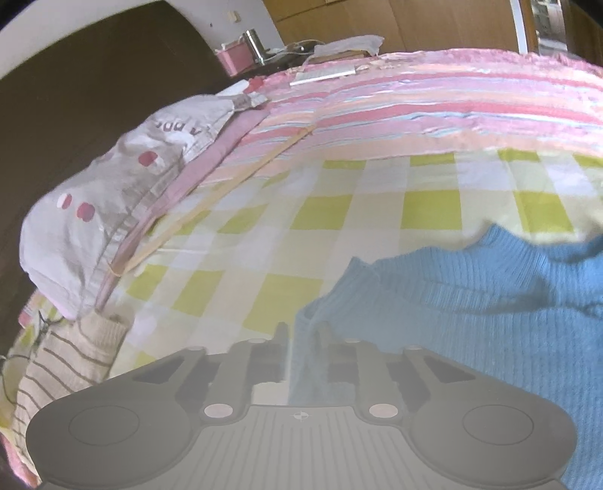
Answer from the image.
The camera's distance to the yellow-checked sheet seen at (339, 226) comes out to 26.6 cm.
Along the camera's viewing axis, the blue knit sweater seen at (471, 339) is 12.3 cm out.
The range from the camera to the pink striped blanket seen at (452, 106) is 37.0 cm.
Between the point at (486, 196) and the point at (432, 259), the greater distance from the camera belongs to the point at (486, 196).
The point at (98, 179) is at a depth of 38.8 cm.
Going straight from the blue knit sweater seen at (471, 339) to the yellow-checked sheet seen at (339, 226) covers 16.9 cm.
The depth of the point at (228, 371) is 7.2 cm.
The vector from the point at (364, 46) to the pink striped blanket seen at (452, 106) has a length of 79.3 cm.
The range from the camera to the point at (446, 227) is 21.8 cm.
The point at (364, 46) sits 88.1 cm from the camera.
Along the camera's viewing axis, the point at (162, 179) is 47.2 cm out.
